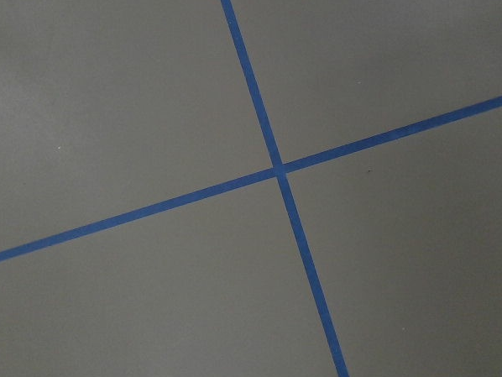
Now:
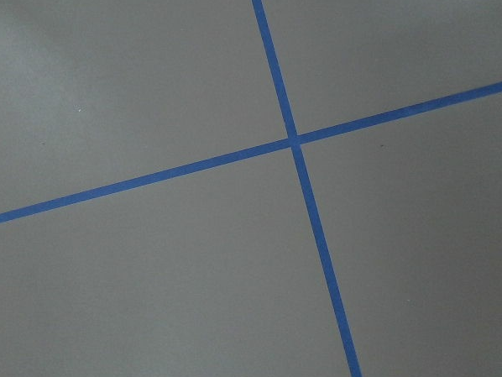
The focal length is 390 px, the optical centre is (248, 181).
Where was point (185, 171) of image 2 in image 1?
[171, 206]
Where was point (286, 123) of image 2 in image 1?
[271, 152]
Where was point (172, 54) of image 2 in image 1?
[151, 85]
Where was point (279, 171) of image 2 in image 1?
[265, 202]
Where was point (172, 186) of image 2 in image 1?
[158, 222]
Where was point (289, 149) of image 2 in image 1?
[274, 179]
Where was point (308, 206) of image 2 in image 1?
[297, 236]
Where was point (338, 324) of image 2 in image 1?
[333, 355]
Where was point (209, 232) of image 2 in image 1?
[198, 267]
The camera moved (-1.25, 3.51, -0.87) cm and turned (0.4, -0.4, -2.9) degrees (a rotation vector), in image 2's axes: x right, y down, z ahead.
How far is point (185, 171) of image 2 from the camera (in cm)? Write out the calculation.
Same point in image 1: (171, 206)
Lens distortion: small
With the camera's turn undone = (171, 206) rotated by (-0.4, 0.4, 2.9) degrees = (173, 205)
Parallax in y = 205 - 171 = 34 px
Pixels from centre = 205 - 181 = 24 px
Depth = (focal length · move down - pixels from centre · move ahead) / parallax = (390 · 3.51 - 24 · (-0.87)) / 34 = (1368.9 - (-20.88)) / 34 = 1389.78 / 34 = 40.9 cm
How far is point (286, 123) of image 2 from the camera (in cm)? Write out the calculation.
Same point in image 1: (271, 152)
Lens distortion: small
With the camera's turn undone = (271, 152) rotated by (-0.4, 0.4, 2.9) degrees = (275, 156)
Parallax in y = 156 - 123 = 33 px
Pixels from centre = 156 - 181 = -25 px
Depth = (focal length · move down - pixels from centre · move ahead) / parallax = (390 · 3.51 - (-25) · (-0.87)) / 33 = (1368.9 - 21.75) / 33 = 1347.15 / 33 = 40.8 cm
